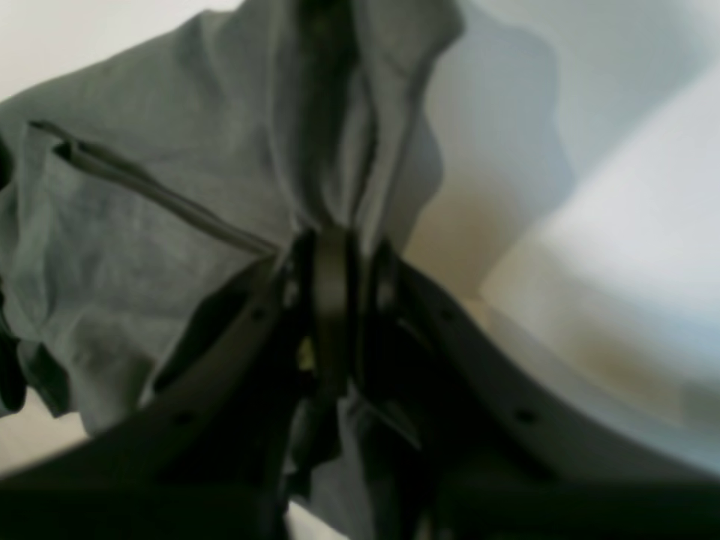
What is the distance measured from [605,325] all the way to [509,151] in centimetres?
6.2

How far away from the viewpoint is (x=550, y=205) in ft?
0.415

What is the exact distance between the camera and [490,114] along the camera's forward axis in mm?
126

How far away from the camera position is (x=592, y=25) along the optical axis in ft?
0.362

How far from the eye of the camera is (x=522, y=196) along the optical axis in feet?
0.424

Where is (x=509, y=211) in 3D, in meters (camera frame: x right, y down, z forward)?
(0.047, -0.019, 0.132)

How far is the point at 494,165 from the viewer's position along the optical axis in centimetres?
12.9

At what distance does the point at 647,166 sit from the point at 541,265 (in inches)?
1.52

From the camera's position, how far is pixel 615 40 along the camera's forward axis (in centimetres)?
10.9

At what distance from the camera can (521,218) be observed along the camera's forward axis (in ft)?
0.430

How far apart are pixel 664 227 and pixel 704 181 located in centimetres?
1.4

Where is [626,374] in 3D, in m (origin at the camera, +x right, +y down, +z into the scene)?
(0.084, 0.033, 0.131)

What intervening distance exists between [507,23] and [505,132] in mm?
30

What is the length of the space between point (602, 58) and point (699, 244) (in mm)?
57

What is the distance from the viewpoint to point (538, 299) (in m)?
0.136

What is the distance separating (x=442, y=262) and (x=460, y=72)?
60 mm

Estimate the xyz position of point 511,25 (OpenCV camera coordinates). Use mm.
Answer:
(43, -69, 118)

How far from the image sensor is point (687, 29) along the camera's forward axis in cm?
10.2
